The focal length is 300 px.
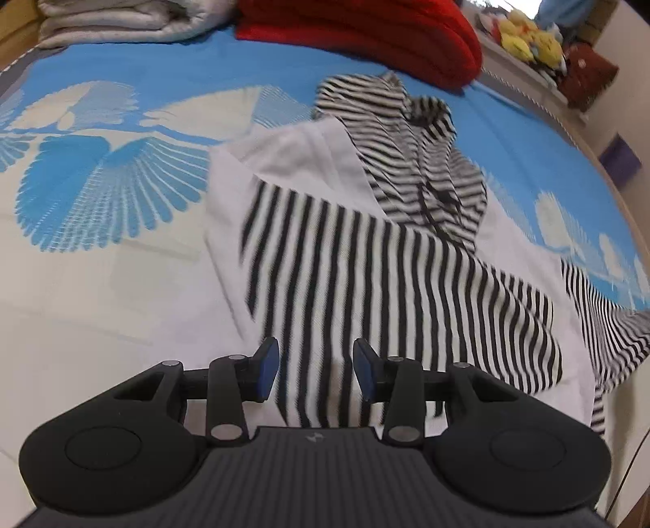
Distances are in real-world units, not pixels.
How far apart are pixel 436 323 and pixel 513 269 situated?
6.08 inches

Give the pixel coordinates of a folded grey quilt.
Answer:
(121,20)

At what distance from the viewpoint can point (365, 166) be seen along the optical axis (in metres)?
0.300

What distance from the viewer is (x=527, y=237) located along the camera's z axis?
14.25 inches

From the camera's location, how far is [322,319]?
22.2 cm

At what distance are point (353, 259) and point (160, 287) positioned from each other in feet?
0.521

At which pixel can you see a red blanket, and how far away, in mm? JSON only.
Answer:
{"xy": [365, 32], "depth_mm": 475}

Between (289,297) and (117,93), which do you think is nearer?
(289,297)

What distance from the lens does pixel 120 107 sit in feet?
0.964

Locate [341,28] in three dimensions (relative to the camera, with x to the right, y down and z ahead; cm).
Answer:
(4.9, -49.3, 47.2)

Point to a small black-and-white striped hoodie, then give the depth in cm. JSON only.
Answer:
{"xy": [389, 260], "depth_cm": 26.6}

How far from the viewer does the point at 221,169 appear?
0.266 meters

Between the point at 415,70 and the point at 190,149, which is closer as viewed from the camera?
the point at 190,149

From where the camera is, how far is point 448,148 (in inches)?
15.41

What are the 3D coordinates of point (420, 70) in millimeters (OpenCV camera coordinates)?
(233, -450, 546)

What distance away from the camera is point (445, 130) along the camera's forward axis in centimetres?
40.7

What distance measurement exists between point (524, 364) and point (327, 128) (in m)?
0.321

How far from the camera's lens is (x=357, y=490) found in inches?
1.71

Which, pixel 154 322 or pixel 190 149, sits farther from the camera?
pixel 190 149

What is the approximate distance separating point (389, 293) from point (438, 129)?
12.07 inches
